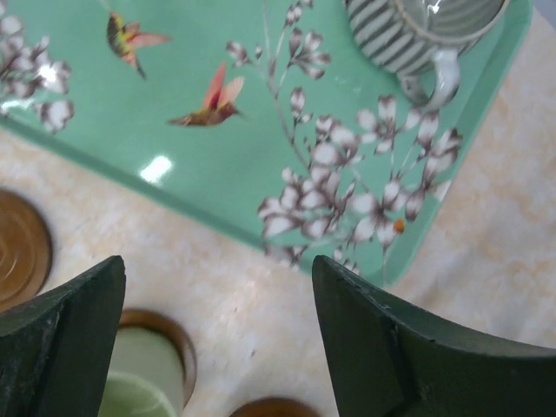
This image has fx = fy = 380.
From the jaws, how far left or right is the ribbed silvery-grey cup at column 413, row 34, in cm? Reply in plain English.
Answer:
It's 12.8 cm right.
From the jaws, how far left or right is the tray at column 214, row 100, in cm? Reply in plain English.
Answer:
It's 0.8 cm left.
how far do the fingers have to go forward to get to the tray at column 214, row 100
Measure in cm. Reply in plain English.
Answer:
19.3 cm.
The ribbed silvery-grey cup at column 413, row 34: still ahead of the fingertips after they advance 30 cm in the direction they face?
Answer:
no
